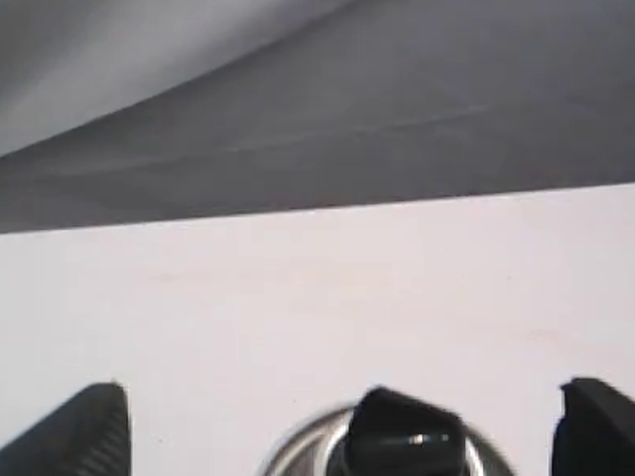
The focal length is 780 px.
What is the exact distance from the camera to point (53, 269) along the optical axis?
0.392 metres

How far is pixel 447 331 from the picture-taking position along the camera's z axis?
1.194 ft

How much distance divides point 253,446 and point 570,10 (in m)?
0.536

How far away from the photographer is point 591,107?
77.8cm

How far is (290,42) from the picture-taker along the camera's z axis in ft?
2.165

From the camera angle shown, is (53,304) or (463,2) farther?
(463,2)

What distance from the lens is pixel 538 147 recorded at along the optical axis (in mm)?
801

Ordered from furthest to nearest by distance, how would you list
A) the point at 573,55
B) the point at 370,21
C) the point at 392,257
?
the point at 573,55, the point at 370,21, the point at 392,257

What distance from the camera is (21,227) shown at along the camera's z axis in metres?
0.744

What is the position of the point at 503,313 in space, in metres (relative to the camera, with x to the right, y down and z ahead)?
(0.088, 0.036, 0.372)

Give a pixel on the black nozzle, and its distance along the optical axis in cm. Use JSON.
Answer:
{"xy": [397, 452], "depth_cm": 13.6}

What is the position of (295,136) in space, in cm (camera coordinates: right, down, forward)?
(-2.1, -9.4, 73.0)

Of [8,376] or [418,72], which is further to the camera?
[418,72]

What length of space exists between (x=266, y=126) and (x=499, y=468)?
0.577 m

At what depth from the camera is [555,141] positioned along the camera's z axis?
0.800m

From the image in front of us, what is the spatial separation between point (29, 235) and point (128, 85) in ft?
0.890

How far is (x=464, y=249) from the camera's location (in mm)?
403

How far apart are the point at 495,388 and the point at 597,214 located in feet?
0.447
